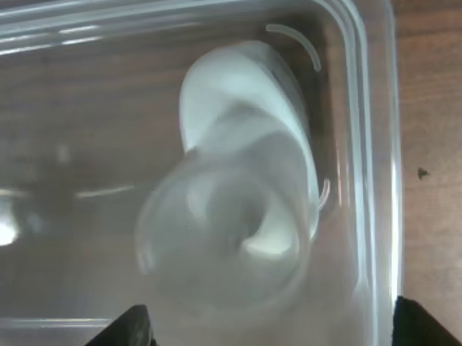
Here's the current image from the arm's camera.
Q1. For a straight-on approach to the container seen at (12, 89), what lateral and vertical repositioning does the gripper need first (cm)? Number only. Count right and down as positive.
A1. (-13.3, -1.8)

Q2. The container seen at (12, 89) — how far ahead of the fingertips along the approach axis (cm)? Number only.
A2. 15.4

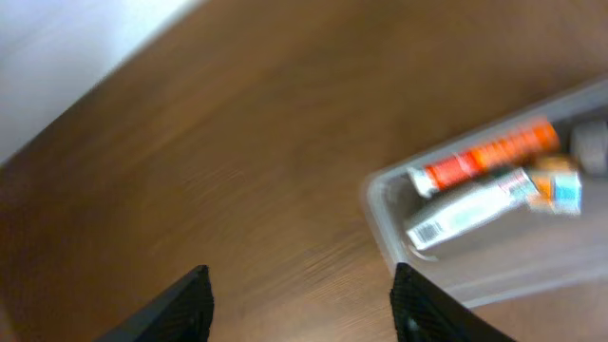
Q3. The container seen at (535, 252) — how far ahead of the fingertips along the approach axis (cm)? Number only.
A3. 18.6

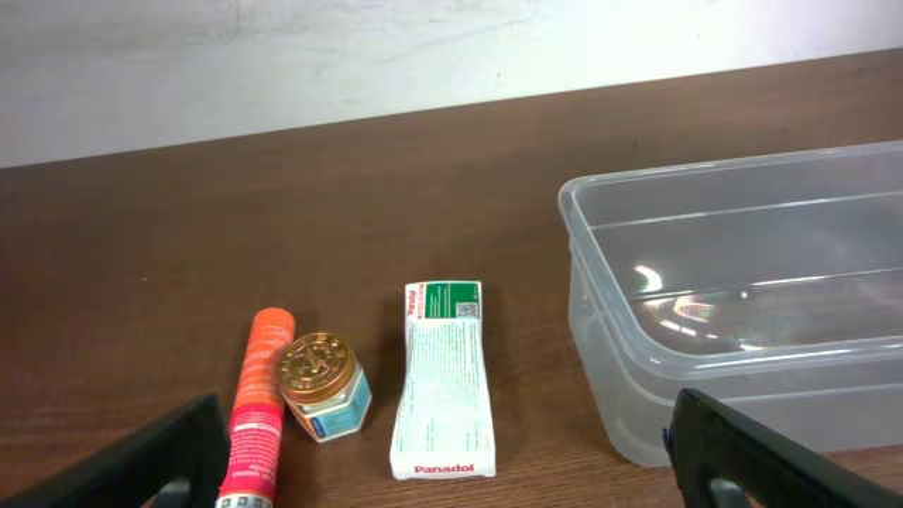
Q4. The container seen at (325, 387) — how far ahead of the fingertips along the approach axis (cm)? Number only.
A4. 10.7

